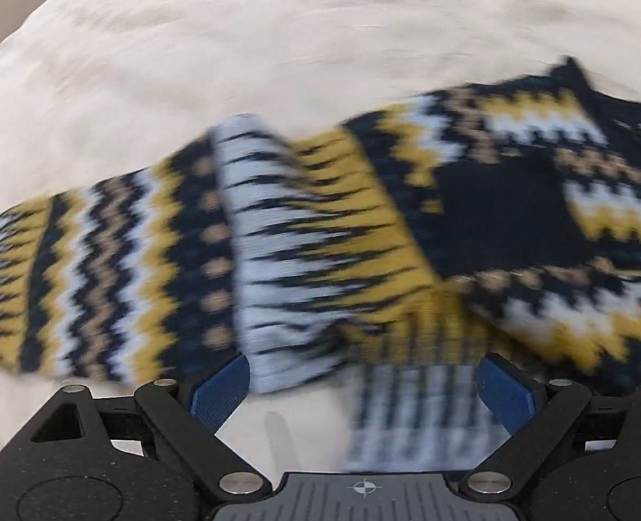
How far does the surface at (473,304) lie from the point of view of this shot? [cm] 15.1 cm.
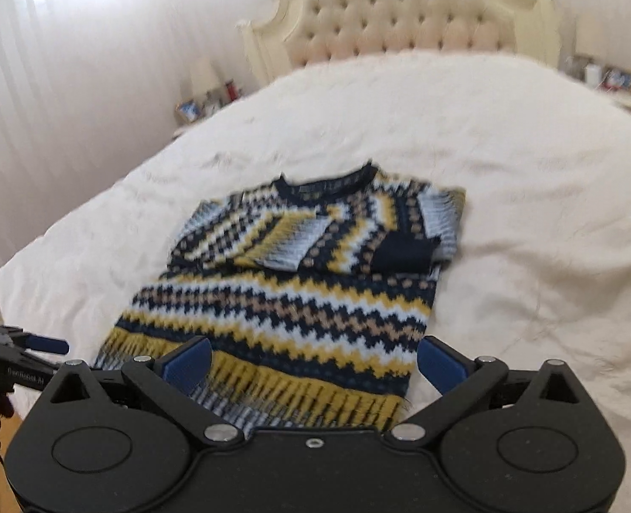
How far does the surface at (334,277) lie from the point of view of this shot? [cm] 31.5 cm.
